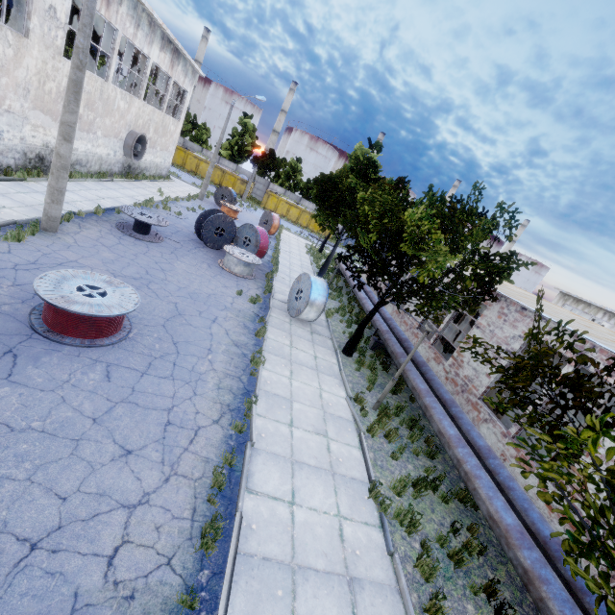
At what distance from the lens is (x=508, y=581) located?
255 inches

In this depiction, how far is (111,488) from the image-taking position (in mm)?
4676

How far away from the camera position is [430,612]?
16.9 ft

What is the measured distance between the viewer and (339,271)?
89.9 ft

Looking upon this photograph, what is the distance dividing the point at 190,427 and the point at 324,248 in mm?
30762

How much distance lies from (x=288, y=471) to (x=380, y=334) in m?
9.03

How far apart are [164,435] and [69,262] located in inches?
281

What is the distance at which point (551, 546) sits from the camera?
20.5ft

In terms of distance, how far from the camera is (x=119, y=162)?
2181 centimetres

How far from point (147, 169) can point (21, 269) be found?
72.1 ft

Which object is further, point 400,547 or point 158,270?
point 158,270

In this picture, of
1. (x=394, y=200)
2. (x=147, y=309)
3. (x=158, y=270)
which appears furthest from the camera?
(x=158, y=270)

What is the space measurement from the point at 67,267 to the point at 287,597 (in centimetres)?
1008

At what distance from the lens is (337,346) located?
13.3 metres

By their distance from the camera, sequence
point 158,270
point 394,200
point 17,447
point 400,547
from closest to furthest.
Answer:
point 17,447, point 400,547, point 394,200, point 158,270

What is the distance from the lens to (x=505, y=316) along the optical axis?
12344mm

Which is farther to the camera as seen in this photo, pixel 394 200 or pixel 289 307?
pixel 289 307

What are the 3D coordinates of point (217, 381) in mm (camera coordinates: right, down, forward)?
(-2306, 1886, 7891)

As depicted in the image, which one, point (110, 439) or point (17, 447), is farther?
point (110, 439)

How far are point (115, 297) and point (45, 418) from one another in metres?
3.19

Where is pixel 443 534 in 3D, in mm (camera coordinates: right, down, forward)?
(2869, 4795, 6488)

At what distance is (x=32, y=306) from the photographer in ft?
23.8

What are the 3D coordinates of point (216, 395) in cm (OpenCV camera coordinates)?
(-219, 212, 742)
